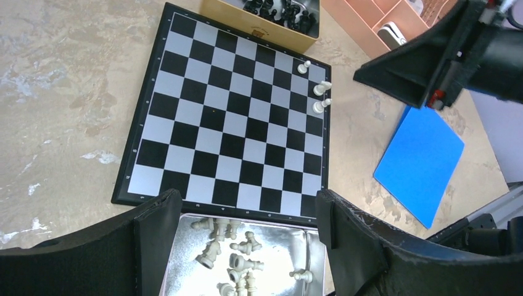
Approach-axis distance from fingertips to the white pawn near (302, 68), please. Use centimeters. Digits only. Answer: 31.0
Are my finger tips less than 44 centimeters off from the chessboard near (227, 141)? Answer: Yes
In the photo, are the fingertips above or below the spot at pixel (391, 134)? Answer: Below
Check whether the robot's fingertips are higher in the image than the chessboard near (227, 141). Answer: No
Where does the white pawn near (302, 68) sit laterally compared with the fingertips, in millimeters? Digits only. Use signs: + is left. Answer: -69
